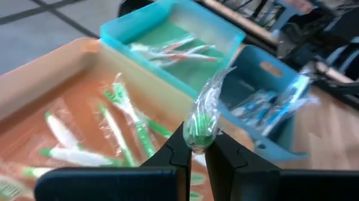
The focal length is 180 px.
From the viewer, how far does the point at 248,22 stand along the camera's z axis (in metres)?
0.621

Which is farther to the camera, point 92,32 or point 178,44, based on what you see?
point 92,32

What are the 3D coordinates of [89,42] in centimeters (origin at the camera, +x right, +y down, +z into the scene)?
(-11.9, -7.8, 23.7)

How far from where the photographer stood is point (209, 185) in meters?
0.226

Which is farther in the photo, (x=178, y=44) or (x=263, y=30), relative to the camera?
(x=263, y=30)

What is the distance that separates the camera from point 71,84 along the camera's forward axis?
0.247 meters

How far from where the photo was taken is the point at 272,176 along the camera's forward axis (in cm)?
3.9

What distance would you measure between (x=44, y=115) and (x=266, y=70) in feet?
1.232

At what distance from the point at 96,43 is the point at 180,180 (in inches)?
9.81

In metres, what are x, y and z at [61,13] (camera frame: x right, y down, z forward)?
(-1.082, -0.806, 1.631)

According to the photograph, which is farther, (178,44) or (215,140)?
(178,44)

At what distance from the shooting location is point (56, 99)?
228 mm

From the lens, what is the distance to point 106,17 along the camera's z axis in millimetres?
1840

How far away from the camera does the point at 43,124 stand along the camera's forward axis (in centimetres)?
20.8

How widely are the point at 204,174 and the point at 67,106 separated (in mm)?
194

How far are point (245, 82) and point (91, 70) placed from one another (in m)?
0.296

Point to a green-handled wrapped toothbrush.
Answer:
(202,120)

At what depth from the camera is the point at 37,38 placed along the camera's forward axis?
1367 mm
